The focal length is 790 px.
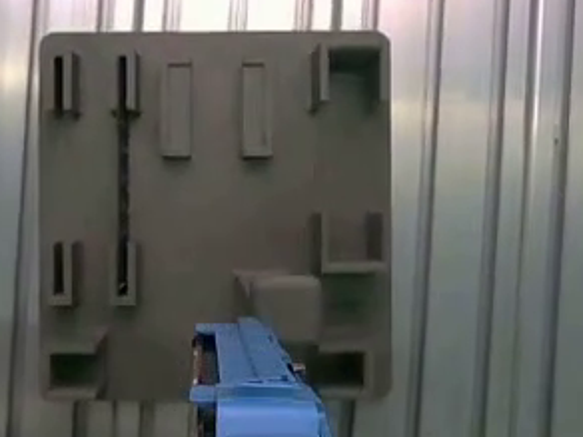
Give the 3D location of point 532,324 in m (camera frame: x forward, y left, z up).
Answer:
(0.493, -0.143, -0.063)

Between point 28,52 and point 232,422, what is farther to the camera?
point 28,52

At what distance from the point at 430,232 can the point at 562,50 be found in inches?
5.45

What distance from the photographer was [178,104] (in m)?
0.455

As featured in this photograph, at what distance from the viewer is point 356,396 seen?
0.437 metres

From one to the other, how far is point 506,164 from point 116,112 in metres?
0.234

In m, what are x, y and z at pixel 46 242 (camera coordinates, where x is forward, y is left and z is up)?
(0.453, 0.144, -0.014)

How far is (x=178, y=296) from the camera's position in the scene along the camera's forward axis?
0.461 m

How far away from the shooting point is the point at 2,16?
0.459 m

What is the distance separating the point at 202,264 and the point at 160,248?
0.086ft

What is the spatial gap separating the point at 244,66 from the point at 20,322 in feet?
0.661

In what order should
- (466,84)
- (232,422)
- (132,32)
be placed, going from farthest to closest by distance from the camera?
1. (466,84)
2. (132,32)
3. (232,422)

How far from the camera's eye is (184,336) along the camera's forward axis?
0.462 metres

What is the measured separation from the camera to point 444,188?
0.487 metres

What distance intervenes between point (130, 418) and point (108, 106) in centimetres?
18.5

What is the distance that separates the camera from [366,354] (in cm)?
43.7

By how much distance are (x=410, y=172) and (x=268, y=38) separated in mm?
116

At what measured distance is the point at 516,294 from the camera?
19.38 inches

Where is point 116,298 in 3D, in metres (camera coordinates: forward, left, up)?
(0.437, 0.098, -0.045)

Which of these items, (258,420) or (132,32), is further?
(132,32)

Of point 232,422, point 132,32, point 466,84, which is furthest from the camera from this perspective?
point 466,84

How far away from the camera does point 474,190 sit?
1.606ft

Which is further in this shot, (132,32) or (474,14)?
(474,14)
